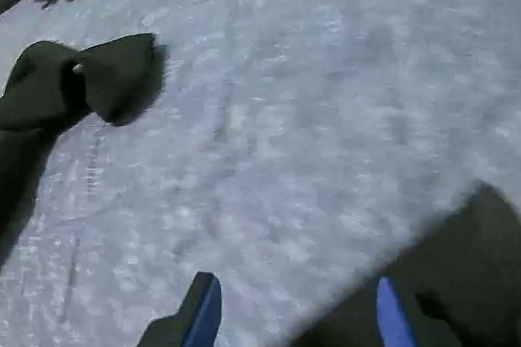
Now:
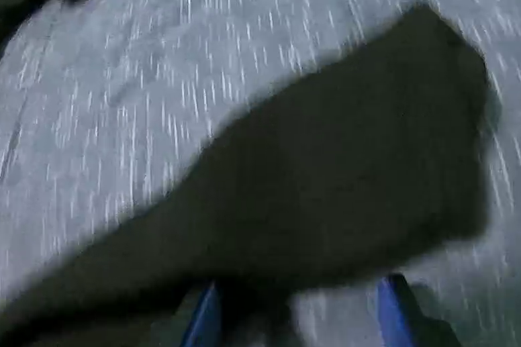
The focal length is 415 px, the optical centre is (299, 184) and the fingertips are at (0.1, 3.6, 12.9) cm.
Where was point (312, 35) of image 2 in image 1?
[376, 202]
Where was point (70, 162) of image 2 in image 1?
[140, 313]
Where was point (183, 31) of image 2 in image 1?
[241, 183]
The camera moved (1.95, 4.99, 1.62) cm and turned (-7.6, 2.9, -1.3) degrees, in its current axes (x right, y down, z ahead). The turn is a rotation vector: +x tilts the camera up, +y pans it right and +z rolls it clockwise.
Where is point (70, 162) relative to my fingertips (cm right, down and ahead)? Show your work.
Same point in image 1: (140, 313)
Lens distortion: too large to triangulate
Depth by eye ≈ 18.2 cm
Right of the camera ≈ -11.2 cm
Down from the camera ≈ -1.1 cm
From the fingertips = (right, down, depth) - fingertips = (-11.2, -1.1, 18.2) - (0.1, 3.6, 12.9) = (-11.3, -4.7, 5.3) cm
If I closed now, would that point be between the fingertips? no
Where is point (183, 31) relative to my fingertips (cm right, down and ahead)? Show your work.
Same point in image 1: (241, 183)
Lens distortion: too large to triangulate
Depth by eye ≈ 20.2 cm
Right of the camera ≈ -6.1 cm
Down from the camera ≈ -8.0 cm
From the fingertips = (right, down, depth) - fingertips = (-6.1, -8.0, 20.2) - (0.1, 3.6, 12.9) = (-6.2, -11.6, 7.3) cm
If I closed now, would that point be between the fingertips? no
